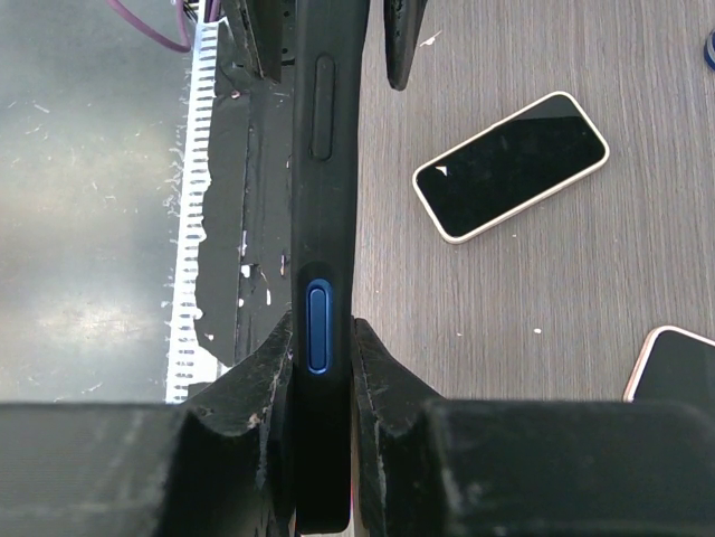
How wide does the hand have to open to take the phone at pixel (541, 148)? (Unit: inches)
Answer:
3.0
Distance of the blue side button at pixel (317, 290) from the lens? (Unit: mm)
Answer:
93
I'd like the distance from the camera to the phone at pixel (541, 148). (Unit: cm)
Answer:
40.3
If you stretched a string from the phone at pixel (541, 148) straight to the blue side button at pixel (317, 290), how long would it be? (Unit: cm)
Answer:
37.1
